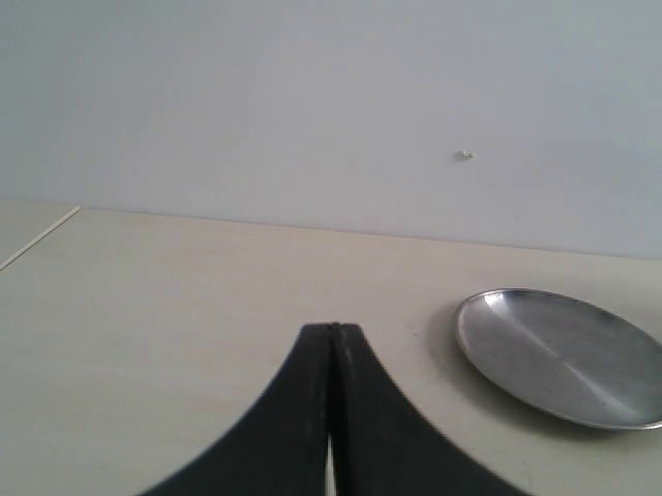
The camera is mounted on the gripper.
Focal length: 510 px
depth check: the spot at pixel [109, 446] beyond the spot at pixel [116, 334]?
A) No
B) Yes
A) No
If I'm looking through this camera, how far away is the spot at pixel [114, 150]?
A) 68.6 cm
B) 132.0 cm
A) 68.6 cm
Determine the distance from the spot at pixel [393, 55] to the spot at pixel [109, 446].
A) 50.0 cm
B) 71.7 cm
A) 50.0 cm
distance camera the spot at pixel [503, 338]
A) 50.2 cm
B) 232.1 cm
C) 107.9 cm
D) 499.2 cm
A) 50.2 cm
